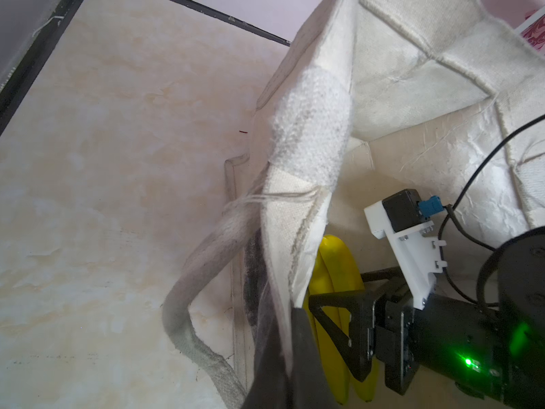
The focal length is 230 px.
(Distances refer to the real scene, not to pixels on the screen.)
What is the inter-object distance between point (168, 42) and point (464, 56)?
0.435 m

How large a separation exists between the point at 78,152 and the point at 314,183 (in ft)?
1.105

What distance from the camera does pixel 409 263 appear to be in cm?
18.5

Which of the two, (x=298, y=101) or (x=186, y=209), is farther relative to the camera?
(x=186, y=209)

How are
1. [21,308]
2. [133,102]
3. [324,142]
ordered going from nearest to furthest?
[324,142], [21,308], [133,102]

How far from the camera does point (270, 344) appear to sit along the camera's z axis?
75 millimetres

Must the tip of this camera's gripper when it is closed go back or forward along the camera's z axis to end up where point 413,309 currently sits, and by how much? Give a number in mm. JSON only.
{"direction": "forward", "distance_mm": 94}

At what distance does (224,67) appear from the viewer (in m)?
0.409

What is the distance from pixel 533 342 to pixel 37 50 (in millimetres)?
594

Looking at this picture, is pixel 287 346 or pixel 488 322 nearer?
pixel 287 346

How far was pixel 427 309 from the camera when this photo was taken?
7.31 inches

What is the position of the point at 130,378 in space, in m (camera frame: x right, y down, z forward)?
(-0.144, 0.165, 0.248)

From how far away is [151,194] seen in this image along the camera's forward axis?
1.011 ft

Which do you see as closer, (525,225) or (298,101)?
(298,101)

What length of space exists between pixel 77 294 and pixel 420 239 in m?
0.346

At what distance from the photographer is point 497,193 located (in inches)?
7.35

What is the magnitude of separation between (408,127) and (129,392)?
0.376 metres

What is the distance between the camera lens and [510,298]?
116 mm

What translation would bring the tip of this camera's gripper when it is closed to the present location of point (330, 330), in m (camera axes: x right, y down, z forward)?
(0.051, 0.066, 0.124)

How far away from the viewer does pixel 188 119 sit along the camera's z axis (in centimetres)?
35.7

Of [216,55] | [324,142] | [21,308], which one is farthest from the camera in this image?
[216,55]

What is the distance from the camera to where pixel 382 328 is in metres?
0.189

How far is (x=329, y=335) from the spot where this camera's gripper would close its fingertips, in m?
0.152

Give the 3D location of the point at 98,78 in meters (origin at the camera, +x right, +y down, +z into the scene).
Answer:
(-0.250, -0.170, 0.337)

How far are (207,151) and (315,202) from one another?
0.291 meters

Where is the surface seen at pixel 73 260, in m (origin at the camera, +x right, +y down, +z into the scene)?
(-0.217, 0.057, 0.264)

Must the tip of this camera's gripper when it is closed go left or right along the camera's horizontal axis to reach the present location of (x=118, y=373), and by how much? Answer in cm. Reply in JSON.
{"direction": "left", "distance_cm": 16.1}
